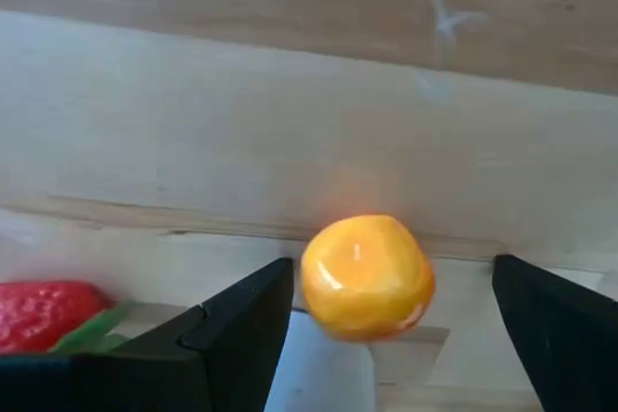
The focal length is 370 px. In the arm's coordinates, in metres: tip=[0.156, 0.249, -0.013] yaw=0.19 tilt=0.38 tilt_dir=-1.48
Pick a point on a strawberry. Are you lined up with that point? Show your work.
Strawberry: pixel (40, 314)
Spot straight below the gripper: (400, 260)
Gap right in the image ≈ -0.098 m
Gap up in the image ≈ -0.002 m
Image right, in the arm's axes = (cos(yaw), sin(yaw)) = (cos(0.19), sin(0.19)) = (0.982, 0.189)
Image up, in the arm's axes = (-sin(yaw), cos(yaw)) = (-0.189, 0.982)
Move = gap right × image right + gap up × image up = -0.098 × (0.982, 0.189) + (-0.002) × (-0.189, 0.982) = (-0.096, -0.020) m
Target = tip + move = (0.156, 0.249) + (-0.096, -0.020) = (0.060, 0.229) m
Length of the move = √((-0.096)² + (-0.020)²) = 0.098 m
Lined up (within 0.02 m)? 0.098 ≥ 0.02, so no
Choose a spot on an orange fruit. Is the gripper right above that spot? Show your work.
Orange fruit: pixel (366, 276)
Spot straight below the gripper: (400, 260)
Gap right in the image ≈ -0.010 m
Gap up in the image ≈ 0.023 m, ignoring height (the point only appears below the landing spot because of the viewpoint)
Image right, in the arm's axes = (cos(yaw), sin(yaw)) = (cos(0.19), sin(0.19)) = (0.982, 0.189)
Image up, in the arm's axes = (-sin(yaw), cos(yaw)) = (-0.189, 0.982)
Move = gap right × image right + gap up × image up = -0.010 × (0.982, 0.189) + 0.023 × (-0.189, 0.982) = (-0.014, 0.021) m
Target = tip + move = (0.156, 0.249) + (-0.014, 0.021) = (0.142, 0.270) m
Length of the move = √((-0.014)² + 0.021²) = 0.025 m
Lined up (within 0.02 m)? 0.025 ≥ 0.02, so no
